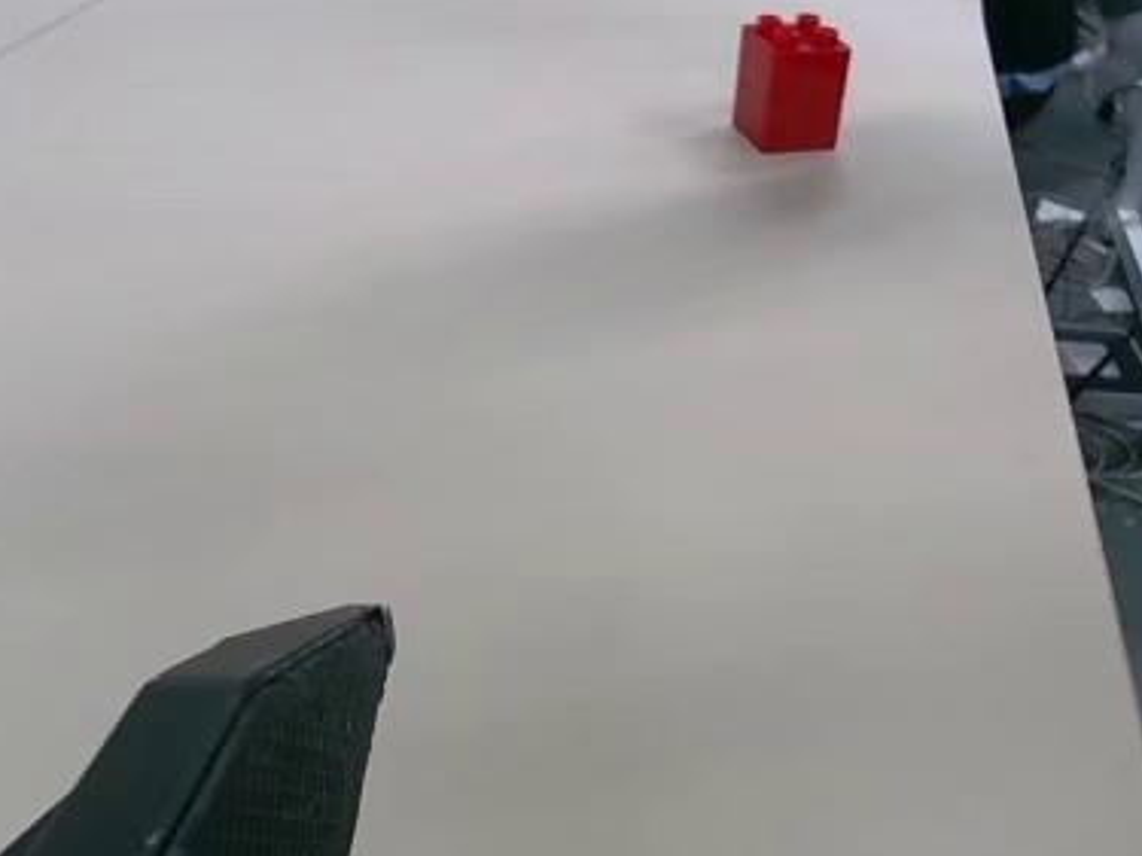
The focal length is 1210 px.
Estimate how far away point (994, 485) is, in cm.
28.2
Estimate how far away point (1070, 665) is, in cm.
23.7
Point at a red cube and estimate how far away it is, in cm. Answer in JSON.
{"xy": [790, 89], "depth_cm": 41.3}
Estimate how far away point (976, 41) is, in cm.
53.8
